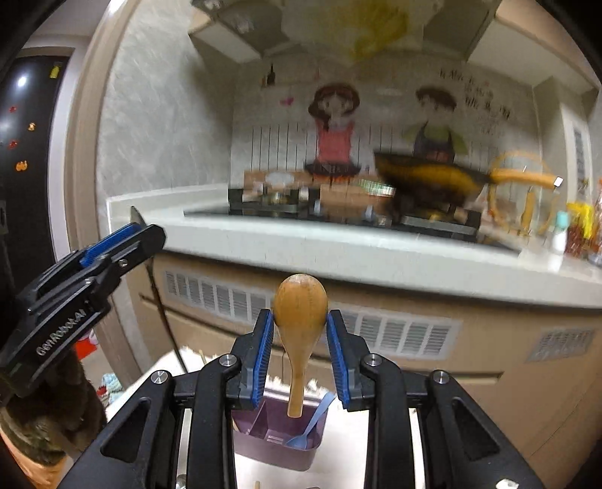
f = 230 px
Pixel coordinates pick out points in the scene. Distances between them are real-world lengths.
Next, the distance between pixel (408, 308) and pixel (423, 287).
About 5.1 cm apart.

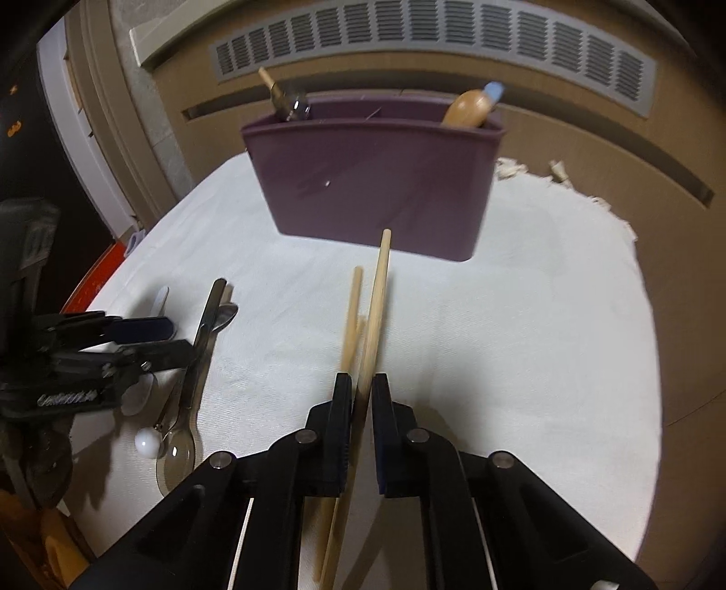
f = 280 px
Next, the distance between pixel (332, 324) and pixel (500, 106).
About 28.2 cm apart.

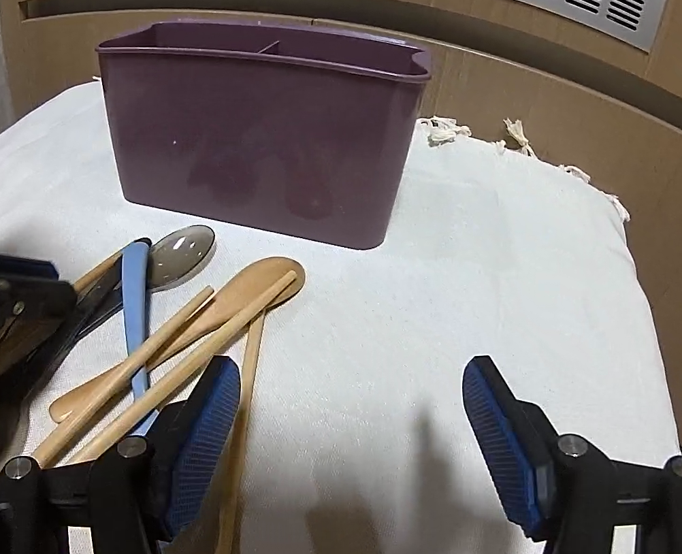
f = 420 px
Next, the distance between pixel (468, 173) and pixel (375, 1).
About 16.4 cm apart.

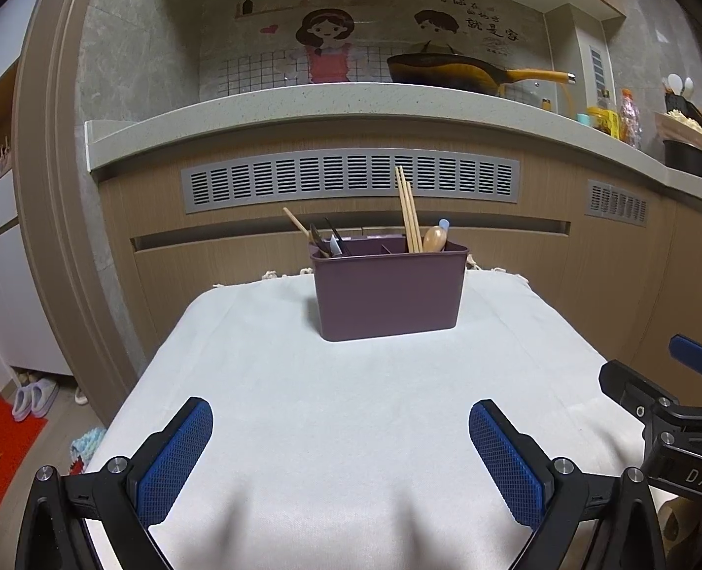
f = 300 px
Next, the distance between pixel (502, 453) and pixel (335, 569).
About 13.7 cm apart.

